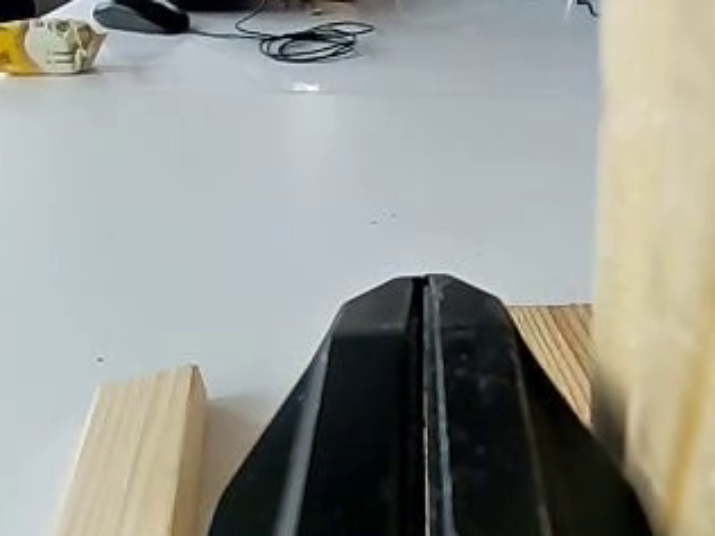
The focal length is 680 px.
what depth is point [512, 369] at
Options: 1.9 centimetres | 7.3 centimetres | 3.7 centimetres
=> 7.3 centimetres
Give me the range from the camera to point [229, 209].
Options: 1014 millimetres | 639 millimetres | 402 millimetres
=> 402 millimetres
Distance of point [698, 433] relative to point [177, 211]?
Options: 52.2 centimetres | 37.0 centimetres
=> 37.0 centimetres
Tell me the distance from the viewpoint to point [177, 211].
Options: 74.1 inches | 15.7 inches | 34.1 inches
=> 15.7 inches
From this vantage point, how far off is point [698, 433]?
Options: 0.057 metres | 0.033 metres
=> 0.057 metres
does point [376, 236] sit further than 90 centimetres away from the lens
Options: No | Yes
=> No
